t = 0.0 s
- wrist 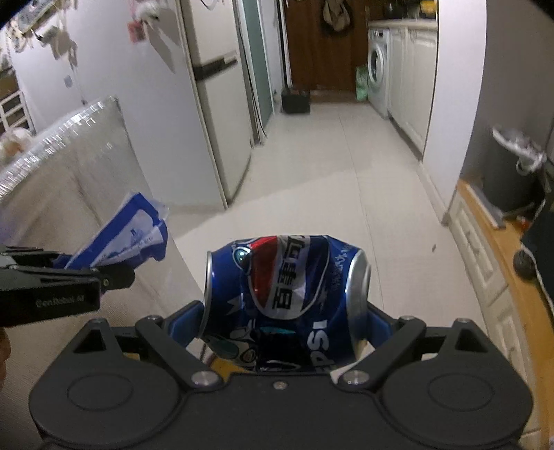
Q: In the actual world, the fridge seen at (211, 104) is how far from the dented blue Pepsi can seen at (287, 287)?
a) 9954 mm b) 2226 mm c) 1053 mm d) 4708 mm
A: c
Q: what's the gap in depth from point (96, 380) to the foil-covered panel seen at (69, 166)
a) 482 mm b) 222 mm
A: b
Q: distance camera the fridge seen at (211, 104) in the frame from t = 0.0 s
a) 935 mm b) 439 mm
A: a
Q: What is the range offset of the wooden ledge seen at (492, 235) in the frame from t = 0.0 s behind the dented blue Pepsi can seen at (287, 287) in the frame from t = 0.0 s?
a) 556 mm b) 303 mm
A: a
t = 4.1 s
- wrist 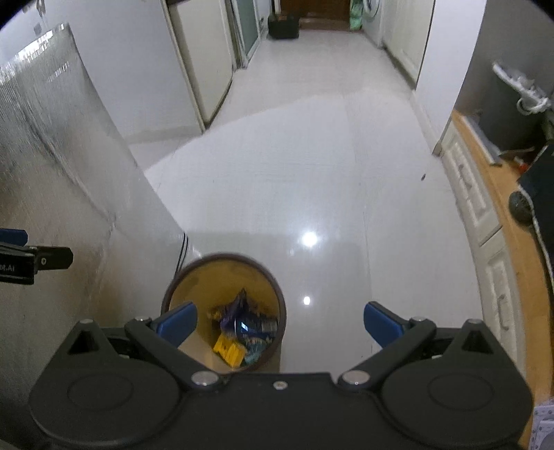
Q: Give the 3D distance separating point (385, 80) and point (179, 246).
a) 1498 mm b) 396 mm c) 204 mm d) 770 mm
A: a
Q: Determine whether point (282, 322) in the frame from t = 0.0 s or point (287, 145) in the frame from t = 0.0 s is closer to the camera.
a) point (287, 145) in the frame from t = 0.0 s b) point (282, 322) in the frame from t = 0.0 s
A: b
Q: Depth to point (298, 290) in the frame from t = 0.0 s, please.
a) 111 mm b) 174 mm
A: a
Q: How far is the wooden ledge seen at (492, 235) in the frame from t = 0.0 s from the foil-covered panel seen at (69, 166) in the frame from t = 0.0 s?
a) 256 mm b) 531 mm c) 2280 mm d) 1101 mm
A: d
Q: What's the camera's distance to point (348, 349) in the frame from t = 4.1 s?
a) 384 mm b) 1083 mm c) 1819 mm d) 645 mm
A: d
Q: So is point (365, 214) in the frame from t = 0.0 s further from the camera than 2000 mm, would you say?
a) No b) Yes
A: a
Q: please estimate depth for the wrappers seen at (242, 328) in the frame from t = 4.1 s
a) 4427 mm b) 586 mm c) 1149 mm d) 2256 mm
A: b
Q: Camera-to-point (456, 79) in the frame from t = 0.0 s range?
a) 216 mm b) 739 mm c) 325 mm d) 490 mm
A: b
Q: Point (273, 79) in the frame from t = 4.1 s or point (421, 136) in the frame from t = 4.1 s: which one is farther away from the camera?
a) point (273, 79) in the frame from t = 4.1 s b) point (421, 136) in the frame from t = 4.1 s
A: a
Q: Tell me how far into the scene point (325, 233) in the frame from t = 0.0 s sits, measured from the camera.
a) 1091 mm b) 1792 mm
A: a
